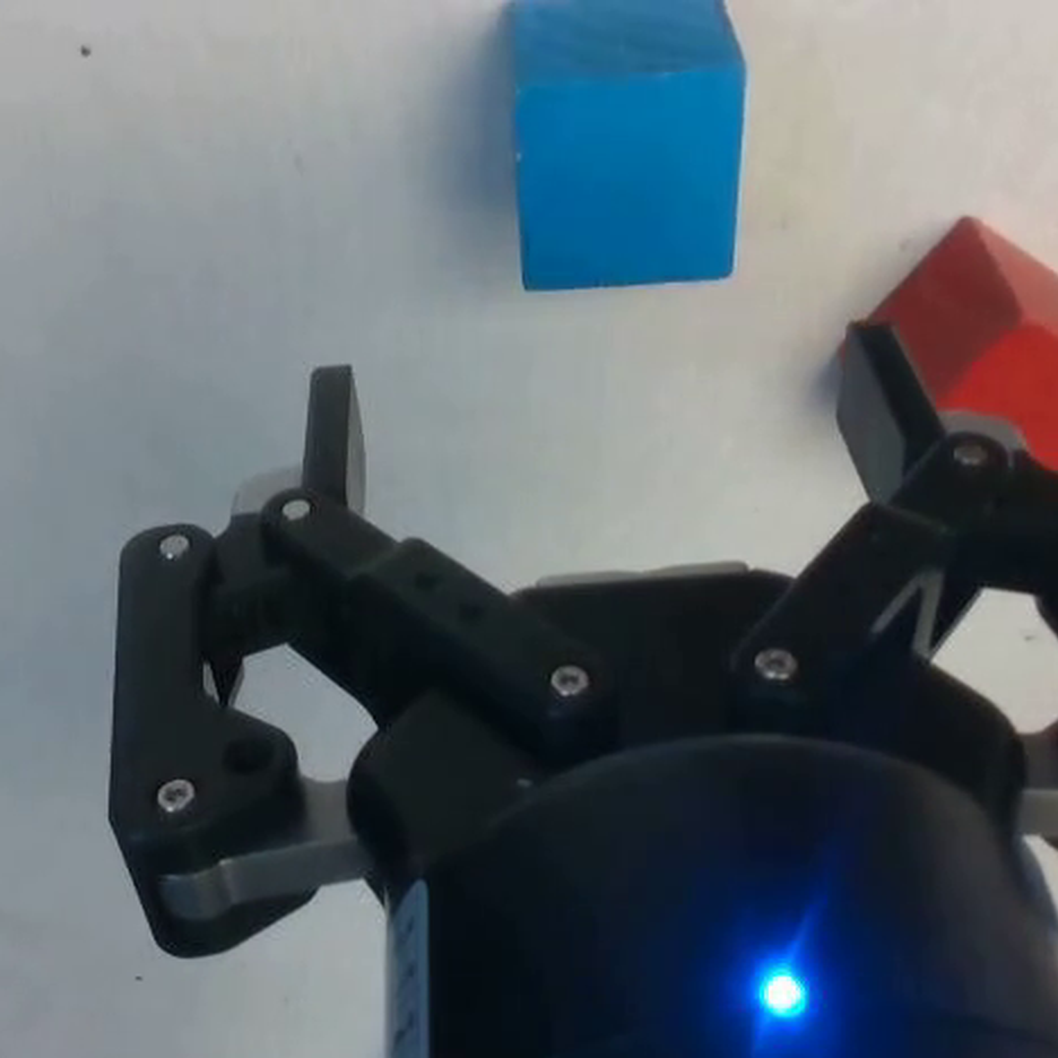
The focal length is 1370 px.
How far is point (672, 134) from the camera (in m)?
0.29
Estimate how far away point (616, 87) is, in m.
0.29
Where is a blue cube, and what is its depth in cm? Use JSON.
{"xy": [627, 84], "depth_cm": 28.6}
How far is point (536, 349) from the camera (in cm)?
38.8
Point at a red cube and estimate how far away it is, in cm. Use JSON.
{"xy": [1004, 340], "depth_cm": 32.7}
